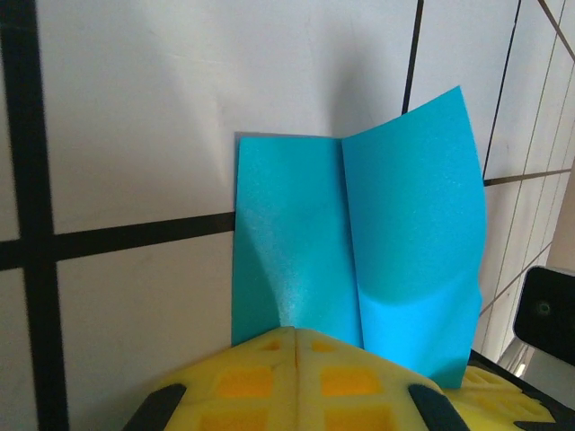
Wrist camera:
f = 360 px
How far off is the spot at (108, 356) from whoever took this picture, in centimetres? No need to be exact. about 6 cm
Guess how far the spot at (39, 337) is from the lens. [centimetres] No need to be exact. about 5 cm
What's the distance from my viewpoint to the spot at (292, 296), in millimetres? about 90 mm
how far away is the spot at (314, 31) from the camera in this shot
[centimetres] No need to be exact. about 8 cm
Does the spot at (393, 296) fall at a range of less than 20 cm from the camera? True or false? true
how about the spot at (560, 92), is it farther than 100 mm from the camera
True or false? true
